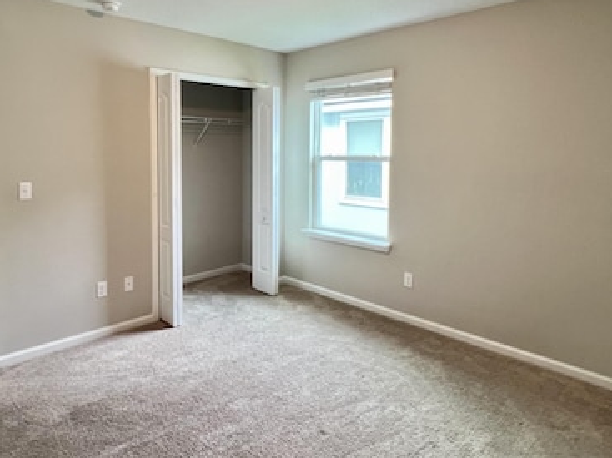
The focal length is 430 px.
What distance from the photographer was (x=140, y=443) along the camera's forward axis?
2.23m

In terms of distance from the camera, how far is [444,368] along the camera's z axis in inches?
124

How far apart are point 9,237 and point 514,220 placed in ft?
11.5

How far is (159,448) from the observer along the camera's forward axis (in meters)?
2.21

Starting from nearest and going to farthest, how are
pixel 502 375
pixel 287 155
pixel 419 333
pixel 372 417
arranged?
pixel 372 417 → pixel 502 375 → pixel 419 333 → pixel 287 155

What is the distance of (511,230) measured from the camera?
3.23 meters

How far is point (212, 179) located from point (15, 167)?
237 cm

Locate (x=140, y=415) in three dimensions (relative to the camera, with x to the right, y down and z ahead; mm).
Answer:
(-934, 1013, 2457)

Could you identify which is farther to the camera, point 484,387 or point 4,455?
point 484,387

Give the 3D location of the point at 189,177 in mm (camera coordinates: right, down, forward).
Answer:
(-1331, -603, 4657)

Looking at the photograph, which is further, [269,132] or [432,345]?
[269,132]

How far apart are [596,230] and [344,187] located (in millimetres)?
2086

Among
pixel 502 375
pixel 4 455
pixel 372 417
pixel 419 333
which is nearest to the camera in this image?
pixel 4 455

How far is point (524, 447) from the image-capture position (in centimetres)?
242

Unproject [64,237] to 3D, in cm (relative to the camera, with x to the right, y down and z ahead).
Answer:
(-179, 5, 302)

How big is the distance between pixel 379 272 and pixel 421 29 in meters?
2.11

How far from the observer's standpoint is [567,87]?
112 inches

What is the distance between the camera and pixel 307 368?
305 centimetres

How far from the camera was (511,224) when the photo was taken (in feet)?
10.6

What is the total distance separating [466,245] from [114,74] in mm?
3026

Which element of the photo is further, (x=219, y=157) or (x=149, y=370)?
(x=219, y=157)

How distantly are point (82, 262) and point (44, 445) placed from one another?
135 cm

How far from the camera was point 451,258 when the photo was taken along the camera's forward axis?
3.56 m
